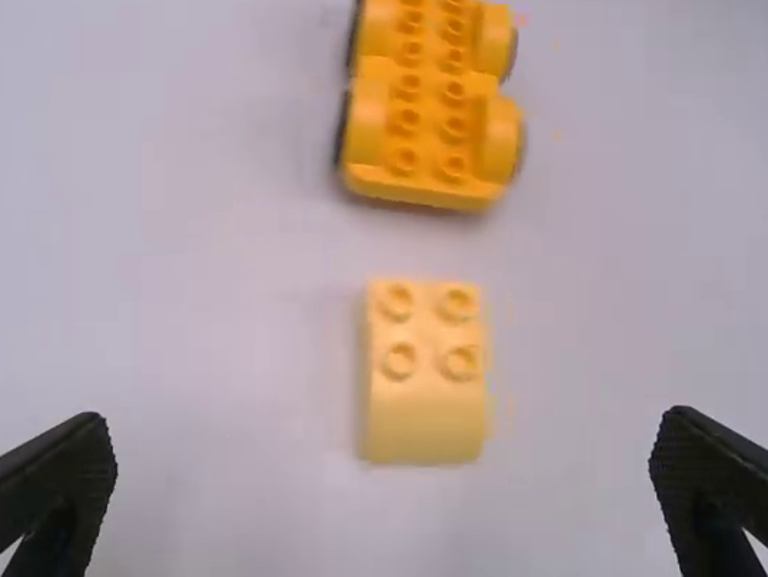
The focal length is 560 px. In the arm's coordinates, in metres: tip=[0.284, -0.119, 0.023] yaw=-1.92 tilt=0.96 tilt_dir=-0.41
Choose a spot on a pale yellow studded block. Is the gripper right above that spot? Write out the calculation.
Pale yellow studded block: pixel (425, 374)
Where the gripper would land: (365, 480)
Offset right in the image ≈ 0.014 m
Offset up in the image ≈ 0.023 m
Image right, in the arm's axes = (cos(yaw), sin(yaw)) = (cos(-1.92), sin(-1.92)) = (-0.342, -0.940)
Image up, in the arm's axes = (-sin(yaw), cos(yaw)) = (0.940, -0.342)
Move = offset right × image right + offset up × image up = 0.014 × (-0.342, -0.940) + 0.023 × (0.940, -0.342) = (0.017, -0.021) m
Goal = tip + move = (0.284, -0.119) + (0.017, -0.021) = (0.301, -0.140) m
Distance to move = √(0.017² + (-0.021)²) = 0.027 m
Lined up (within 0.02 m)? 0.027 ≥ 0.02, so no
